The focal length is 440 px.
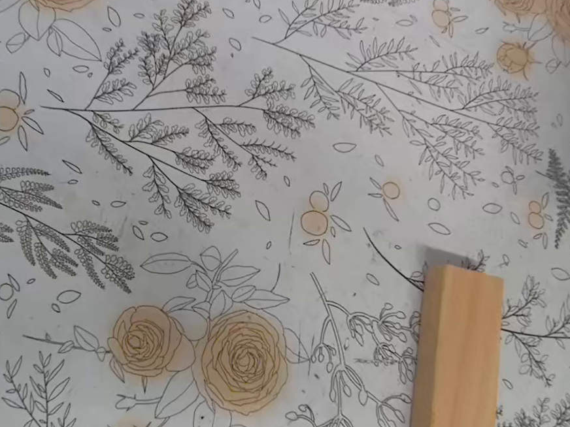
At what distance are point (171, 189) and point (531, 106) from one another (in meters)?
0.194

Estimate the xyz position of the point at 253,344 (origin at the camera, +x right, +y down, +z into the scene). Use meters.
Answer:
(-0.014, 0.051, 0.180)

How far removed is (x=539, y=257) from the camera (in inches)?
9.28

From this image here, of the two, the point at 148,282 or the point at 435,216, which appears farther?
the point at 435,216

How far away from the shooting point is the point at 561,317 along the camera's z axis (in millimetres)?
231

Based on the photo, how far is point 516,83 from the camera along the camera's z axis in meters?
0.257

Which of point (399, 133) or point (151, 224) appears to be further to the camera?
point (399, 133)

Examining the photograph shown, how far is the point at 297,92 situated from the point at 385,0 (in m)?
0.072

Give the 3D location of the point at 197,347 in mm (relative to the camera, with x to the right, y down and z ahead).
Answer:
(-36, 51, 172)

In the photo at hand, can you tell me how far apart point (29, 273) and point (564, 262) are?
0.249m

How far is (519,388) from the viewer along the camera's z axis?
0.215 m

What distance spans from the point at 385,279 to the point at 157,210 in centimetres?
10.5

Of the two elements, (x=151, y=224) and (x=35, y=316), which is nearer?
(x=35, y=316)

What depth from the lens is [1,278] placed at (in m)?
0.153

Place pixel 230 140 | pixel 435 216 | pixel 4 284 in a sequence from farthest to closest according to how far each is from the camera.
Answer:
1. pixel 435 216
2. pixel 230 140
3. pixel 4 284

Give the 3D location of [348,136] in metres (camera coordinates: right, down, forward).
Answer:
(0.028, -0.033, 0.217)

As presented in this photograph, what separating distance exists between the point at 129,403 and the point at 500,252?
0.598 feet

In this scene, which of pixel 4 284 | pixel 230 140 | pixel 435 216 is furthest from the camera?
pixel 435 216

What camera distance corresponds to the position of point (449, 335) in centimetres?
19.4

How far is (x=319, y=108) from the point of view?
21.5 cm

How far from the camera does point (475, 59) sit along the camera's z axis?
0.827 feet

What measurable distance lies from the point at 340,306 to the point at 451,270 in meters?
0.049

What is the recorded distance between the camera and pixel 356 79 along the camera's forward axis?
22.6 centimetres
